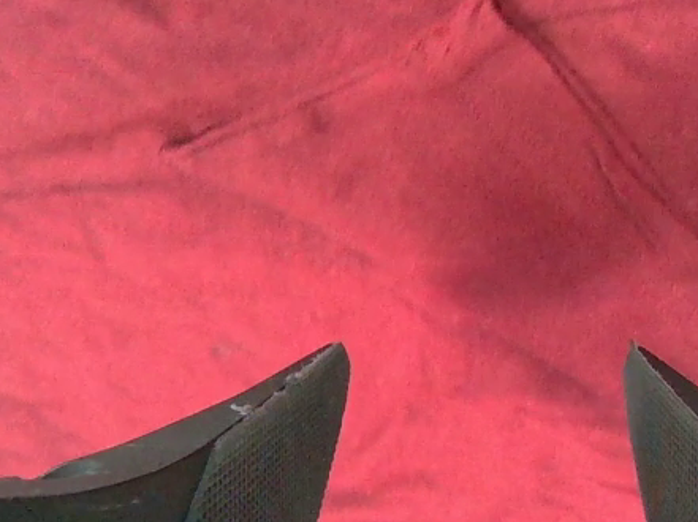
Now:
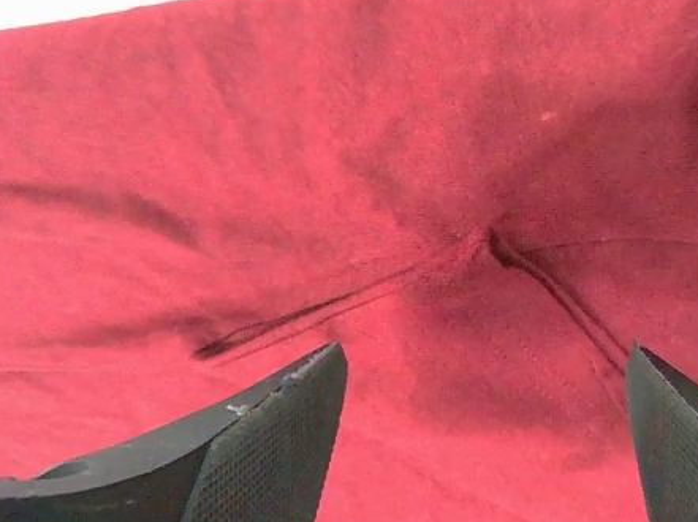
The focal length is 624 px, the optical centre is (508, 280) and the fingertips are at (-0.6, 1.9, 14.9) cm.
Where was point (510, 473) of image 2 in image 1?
[507, 298]
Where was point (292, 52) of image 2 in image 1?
out of view
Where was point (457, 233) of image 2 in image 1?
[456, 1]
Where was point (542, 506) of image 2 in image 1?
[540, 336]
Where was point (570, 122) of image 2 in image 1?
out of view
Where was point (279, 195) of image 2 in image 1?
out of view
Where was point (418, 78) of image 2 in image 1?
out of view
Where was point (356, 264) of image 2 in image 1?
[345, 52]
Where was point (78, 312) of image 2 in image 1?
[38, 119]
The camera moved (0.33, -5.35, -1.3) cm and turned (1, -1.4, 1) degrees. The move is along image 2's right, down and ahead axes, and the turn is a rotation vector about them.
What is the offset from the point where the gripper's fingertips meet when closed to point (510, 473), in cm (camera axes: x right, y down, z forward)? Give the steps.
In image 1: (507, 298)
Lens distortion: small
Without the rotation = (507, 298) rotated by (-1, 1.4, -1) degrees = (523, 309)
Disparity in y = 309 - 473 = -164 px
Pixels from centre = 309 - 280 = 29 px
Depth = (focal length × move down - pixels from centre × move ahead) / disparity = (624 × (-5.35) - 29 × (-1.3)) / (-164) = (-3338.4 - (-37.7)) / (-164) = -3300.7 / (-164) = 20.1 cm
Right of the camera = (x - centre x) × depth / focal length = (510 - 508) × 20.1 / 624 = 0.1 cm
Down from the camera = (y - centre y) × depth / focal length = (473 - 280) × 20.1 / 624 = 6.2 cm
From the fingertips = (right, down, depth) - fingertips = (0.1, 6.2, 20.1) - (-0.6, 1.9, 14.9) = (0.7, 4.3, 5.2) cm
Between the fingers? no
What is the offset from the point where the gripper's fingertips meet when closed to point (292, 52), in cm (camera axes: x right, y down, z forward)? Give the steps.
In image 1: out of view, so can't triangulate
Estimated depth ≈ 15.9 cm
Right of the camera = (x - centre x) × depth / focal length = (292 - 508) × 15.9 / 624 = -5.5 cm
Down from the camera = (y - centre y) × depth / focal length = (52 - 280) × 15.9 / 624 = -5.8 cm
From the fingertips = (right, down, depth) - fingertips = (-5.5, -5.8, 15.9) - (-0.6, 1.9, 14.9) = (-4.9, -7.7, 1.0) cm
Between the fingers? no
